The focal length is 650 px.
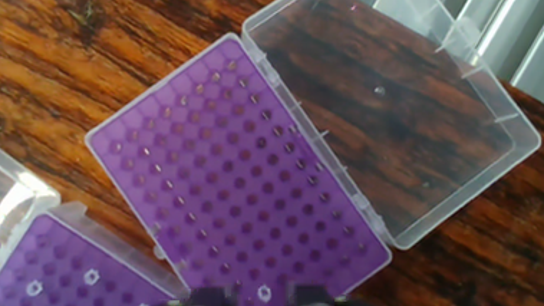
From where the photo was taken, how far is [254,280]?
0.28 meters

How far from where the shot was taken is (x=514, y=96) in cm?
32.3

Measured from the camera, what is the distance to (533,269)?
0.33m

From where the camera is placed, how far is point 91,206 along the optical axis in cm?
33.1

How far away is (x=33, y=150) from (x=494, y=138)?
9.11 inches

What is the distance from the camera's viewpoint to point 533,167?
324 mm

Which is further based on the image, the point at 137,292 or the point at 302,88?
the point at 302,88

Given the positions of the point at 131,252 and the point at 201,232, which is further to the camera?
the point at 131,252

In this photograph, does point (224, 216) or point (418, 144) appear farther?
point (418, 144)

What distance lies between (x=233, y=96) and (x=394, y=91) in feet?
0.29

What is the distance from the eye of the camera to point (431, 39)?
12.66 inches

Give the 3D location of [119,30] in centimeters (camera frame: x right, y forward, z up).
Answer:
(-7.8, 32.7, 6.2)

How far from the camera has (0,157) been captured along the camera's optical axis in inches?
12.96

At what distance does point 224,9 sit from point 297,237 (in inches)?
4.82

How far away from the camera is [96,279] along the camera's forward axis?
285mm

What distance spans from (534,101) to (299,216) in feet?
0.45

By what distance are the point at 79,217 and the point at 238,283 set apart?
0.280 feet

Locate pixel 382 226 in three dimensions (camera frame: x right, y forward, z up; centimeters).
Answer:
(4.8, 28.4, -3.2)

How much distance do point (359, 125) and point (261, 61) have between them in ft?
0.22

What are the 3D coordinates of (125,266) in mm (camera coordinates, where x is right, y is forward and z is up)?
(-64, 286, -49)

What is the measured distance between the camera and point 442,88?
1.057ft
